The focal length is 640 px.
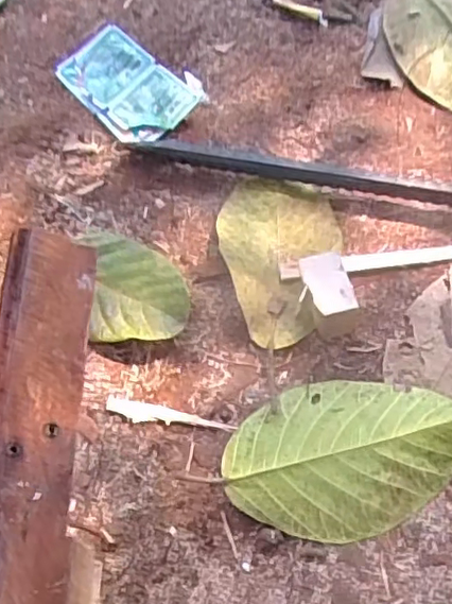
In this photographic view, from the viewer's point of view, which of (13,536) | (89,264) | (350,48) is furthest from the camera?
(350,48)

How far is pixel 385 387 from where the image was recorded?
1.632 feet

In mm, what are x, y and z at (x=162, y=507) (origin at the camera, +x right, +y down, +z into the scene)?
(-47, 155, 465)

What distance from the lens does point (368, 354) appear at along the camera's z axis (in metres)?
0.519

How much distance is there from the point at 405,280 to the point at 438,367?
0.088 meters

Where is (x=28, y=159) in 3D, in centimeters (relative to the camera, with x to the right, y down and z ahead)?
(-18.8, -13.1, 63.9)

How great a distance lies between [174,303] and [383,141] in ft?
0.878

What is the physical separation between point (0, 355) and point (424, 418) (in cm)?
30.1

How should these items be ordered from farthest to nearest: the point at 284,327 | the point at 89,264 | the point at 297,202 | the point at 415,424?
the point at 297,202 → the point at 284,327 → the point at 415,424 → the point at 89,264

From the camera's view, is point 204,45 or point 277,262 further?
point 204,45

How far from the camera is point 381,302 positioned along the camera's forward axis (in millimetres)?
544

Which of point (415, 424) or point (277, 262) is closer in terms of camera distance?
point (415, 424)

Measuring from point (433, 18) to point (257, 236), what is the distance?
0.314 metres

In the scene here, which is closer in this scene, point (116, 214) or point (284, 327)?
point (284, 327)

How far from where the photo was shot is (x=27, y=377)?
0.369m

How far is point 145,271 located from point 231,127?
7.36 inches

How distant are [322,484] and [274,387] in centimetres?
9.0

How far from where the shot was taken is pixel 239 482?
455 mm

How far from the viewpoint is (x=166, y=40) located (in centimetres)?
71.2

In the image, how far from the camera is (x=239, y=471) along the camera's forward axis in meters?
0.461

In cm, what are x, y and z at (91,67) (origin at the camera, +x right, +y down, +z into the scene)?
(-13.3, -22.9, 68.2)

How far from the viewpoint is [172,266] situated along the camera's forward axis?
0.553 meters

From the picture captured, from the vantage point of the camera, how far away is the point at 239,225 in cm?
58.1
